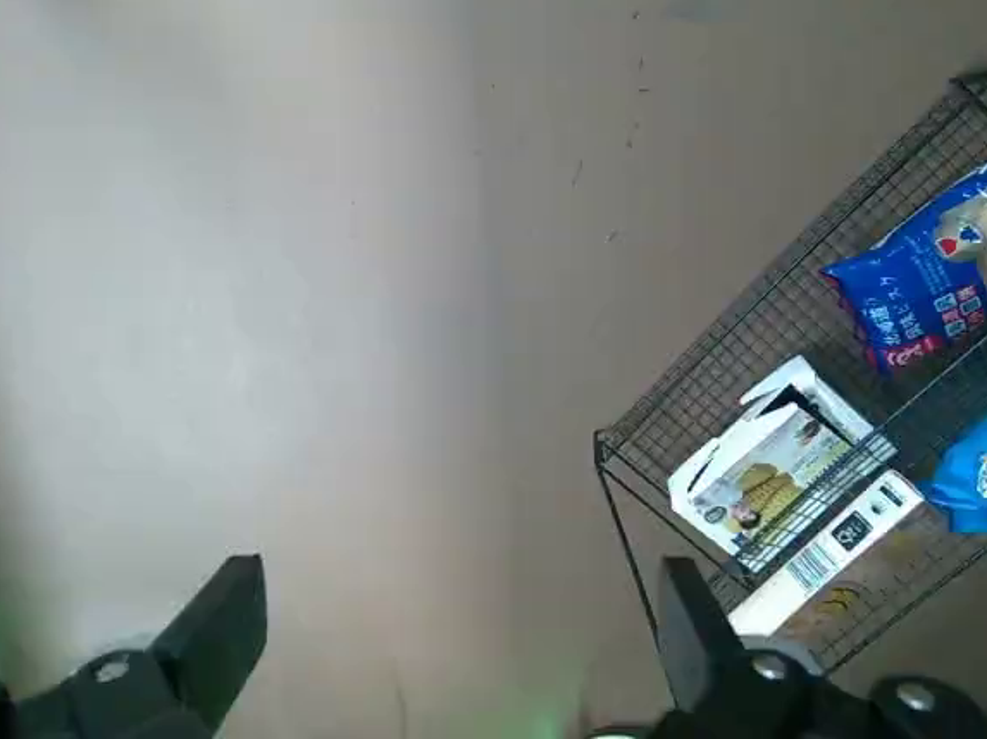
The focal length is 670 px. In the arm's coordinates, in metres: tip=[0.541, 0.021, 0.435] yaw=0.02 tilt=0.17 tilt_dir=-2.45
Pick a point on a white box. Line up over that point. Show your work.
White box: at (777, 471)
Going straight down, the gripper lands at: (563, 282)
Gap right in the image ≈ 0.172 m
Gap up in the image ≈ -0.138 m
Image right, in the arm's axes = (cos(yaw), sin(yaw)) = (cos(0.02), sin(0.02)) = (1.000, 0.020)
Image up, in the arm's axes = (-sin(yaw), cos(yaw)) = (-0.020, 1.000)
Move = gap right × image right + gap up × image up = 0.172 × (1.000, 0.020) + (-0.138) × (-0.020, 1.000) = (0.175, -0.135) m
Target = tip + move = (0.541, 0.021) + (0.175, -0.135) = (0.716, -0.114) m
Distance to move = √(0.175² + (-0.135)²) = 0.221 m
Lined up already (within 0.02 m)? 0.221 ≥ 0.02, so no
